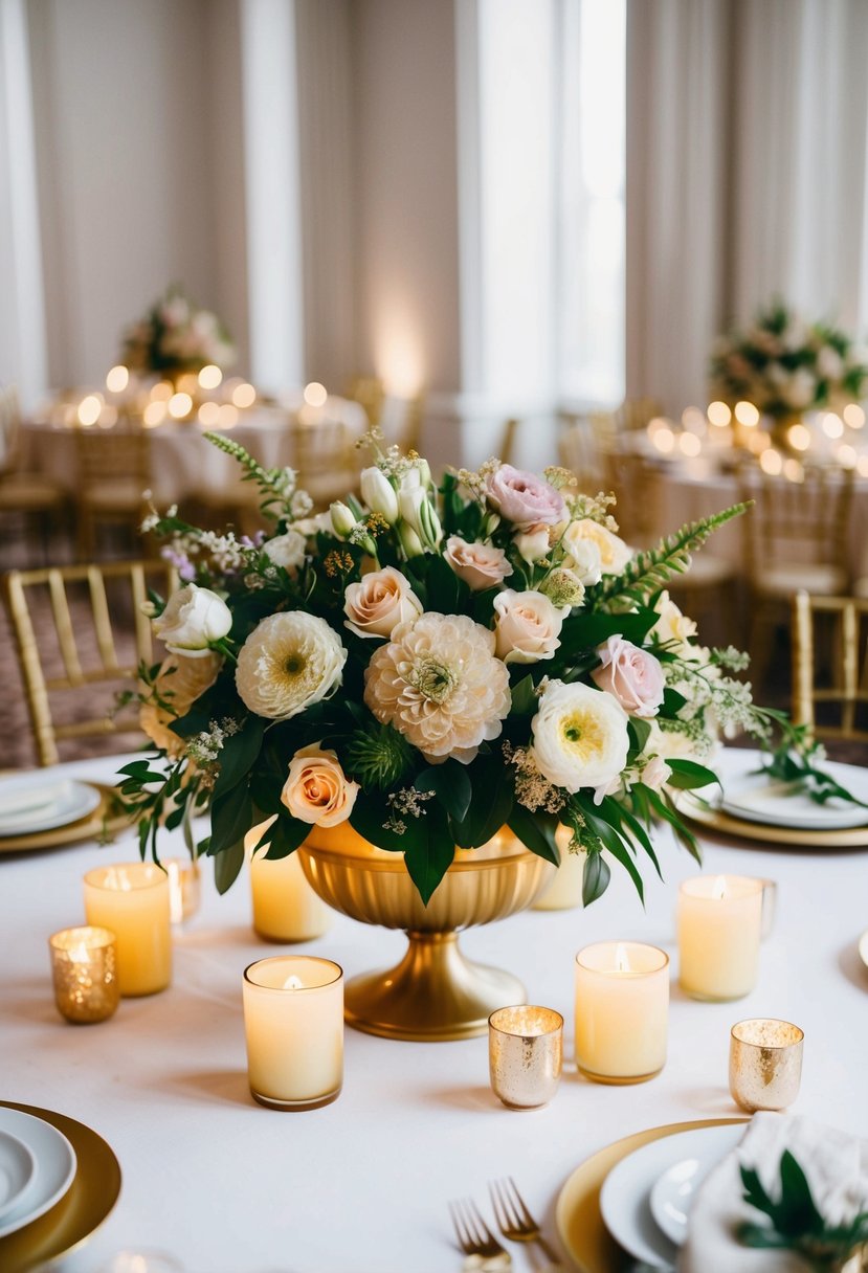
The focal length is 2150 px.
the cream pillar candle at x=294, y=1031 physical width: 0.07 metres
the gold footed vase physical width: 0.19 metres
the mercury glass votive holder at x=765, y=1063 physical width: 0.05 metres
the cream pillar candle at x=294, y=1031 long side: 0.12 metres
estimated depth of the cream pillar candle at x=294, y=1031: 1.61 metres
